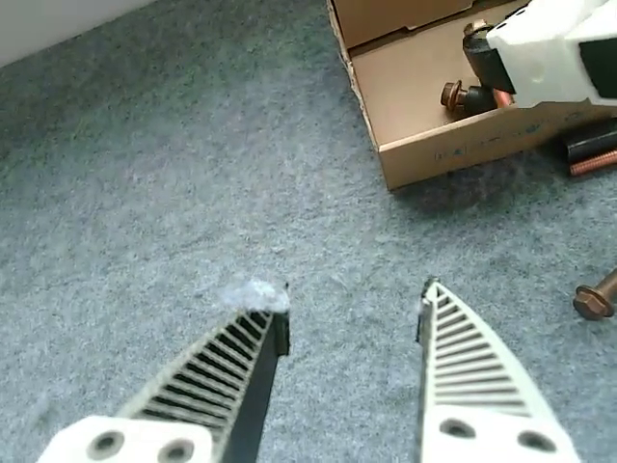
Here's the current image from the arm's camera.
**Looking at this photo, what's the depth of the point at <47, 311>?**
Around 34.7 cm

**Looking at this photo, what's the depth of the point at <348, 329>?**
Around 27.1 cm

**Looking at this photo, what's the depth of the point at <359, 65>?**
Around 34.4 cm

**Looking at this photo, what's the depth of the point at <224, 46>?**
Around 40.2 cm

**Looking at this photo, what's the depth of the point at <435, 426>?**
Around 7.6 cm

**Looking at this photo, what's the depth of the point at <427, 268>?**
Around 27.0 cm

